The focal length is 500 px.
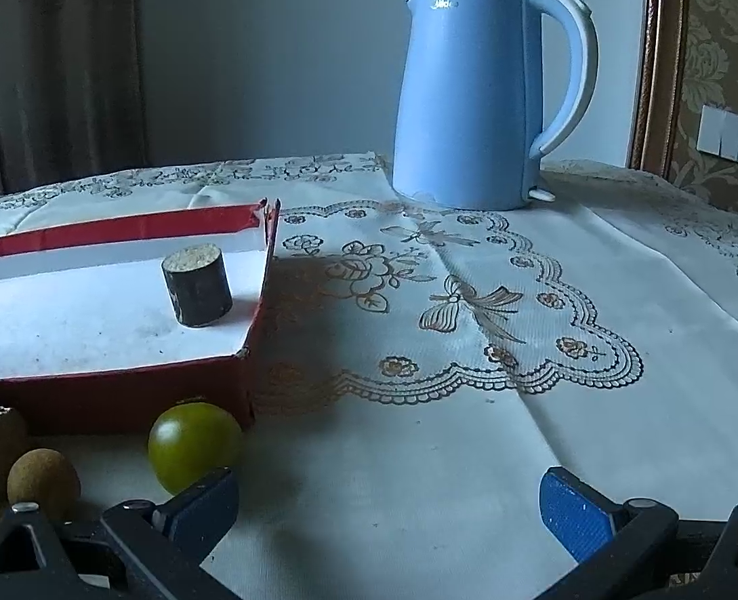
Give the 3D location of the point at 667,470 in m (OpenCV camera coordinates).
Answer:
(0.124, 0.068, 0.175)

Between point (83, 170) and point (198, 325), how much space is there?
1147 millimetres

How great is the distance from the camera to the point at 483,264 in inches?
13.52

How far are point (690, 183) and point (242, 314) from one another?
0.876 m

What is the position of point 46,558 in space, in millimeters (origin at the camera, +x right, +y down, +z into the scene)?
(-54, 41, 63)

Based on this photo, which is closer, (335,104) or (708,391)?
(708,391)

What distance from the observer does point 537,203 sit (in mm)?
500

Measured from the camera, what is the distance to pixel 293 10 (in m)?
1.059

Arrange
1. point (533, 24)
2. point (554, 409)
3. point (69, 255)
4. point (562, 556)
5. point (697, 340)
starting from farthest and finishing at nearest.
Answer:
point (533, 24)
point (69, 255)
point (697, 340)
point (554, 409)
point (562, 556)

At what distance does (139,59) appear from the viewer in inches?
46.49

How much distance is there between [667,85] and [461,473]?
874 mm

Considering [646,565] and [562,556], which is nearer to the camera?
[646,565]

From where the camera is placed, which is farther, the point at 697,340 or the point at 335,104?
the point at 335,104

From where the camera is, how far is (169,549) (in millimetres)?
72

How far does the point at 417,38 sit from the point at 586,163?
0.397m

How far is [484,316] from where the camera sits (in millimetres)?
282

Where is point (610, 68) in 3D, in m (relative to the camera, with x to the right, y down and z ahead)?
(0.450, -0.456, 0.822)

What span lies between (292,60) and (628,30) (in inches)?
29.27

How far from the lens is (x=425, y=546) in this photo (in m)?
0.149

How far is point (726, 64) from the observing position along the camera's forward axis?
0.677 m

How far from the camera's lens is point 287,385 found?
0.225 meters

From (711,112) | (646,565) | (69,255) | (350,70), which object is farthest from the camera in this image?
(350,70)

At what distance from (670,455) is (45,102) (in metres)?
1.313
